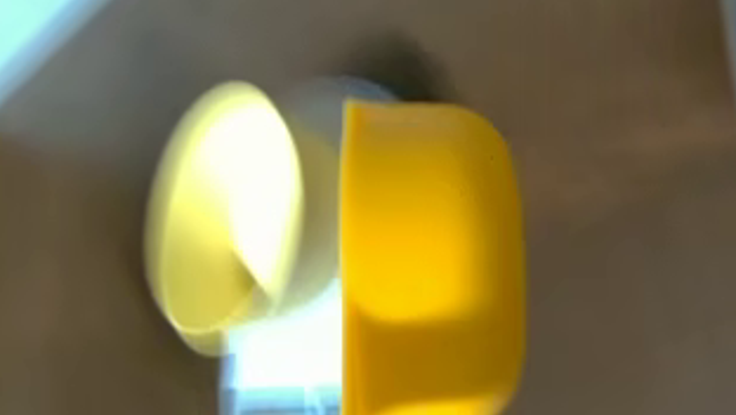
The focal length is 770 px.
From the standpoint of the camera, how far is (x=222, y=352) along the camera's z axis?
471 mm

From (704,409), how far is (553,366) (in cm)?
6.1

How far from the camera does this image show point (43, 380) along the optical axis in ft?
2.166

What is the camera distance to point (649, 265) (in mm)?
288

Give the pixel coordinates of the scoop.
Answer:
[430,267]

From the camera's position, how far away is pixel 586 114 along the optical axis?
1.059 feet

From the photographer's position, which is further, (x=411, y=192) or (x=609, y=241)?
(x=609, y=241)

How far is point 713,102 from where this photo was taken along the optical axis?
0.936 ft

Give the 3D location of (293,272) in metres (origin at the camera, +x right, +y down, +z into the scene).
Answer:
(-0.032, 0.028, 0.326)

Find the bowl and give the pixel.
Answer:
(230, 213)

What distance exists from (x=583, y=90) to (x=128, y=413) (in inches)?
15.50

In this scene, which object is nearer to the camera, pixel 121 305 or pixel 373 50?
pixel 373 50

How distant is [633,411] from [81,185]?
550 millimetres

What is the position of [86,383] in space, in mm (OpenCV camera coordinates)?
(-226, 141, 598)

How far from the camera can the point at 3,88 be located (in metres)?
0.919

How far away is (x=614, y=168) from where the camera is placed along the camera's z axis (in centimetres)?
30.7

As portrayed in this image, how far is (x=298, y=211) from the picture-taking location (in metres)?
0.317

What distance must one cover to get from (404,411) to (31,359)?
26.69 inches

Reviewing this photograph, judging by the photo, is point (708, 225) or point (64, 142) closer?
point (708, 225)
